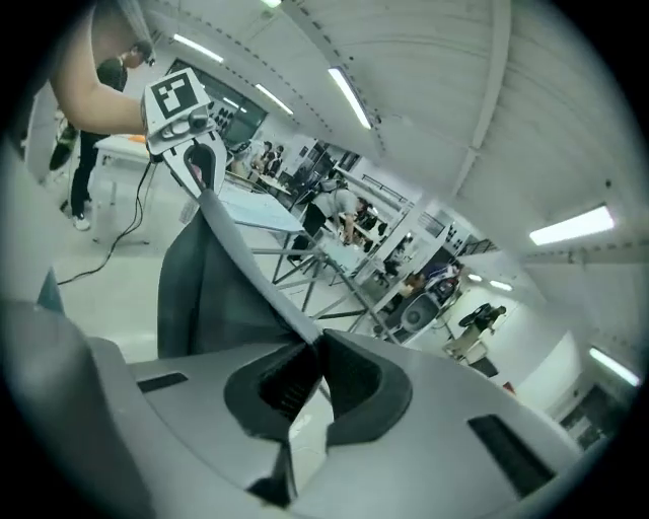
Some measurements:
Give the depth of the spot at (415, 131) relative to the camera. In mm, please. I'd estimate 1854 mm.
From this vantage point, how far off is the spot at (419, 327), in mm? Approximately 1476 mm.
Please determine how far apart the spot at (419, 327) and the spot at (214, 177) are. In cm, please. 201.5 cm
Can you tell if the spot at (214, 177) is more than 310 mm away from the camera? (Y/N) N
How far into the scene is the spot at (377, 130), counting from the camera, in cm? The camera is 254.2 cm from the spot at (377, 130).
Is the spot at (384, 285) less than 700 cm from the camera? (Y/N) Y
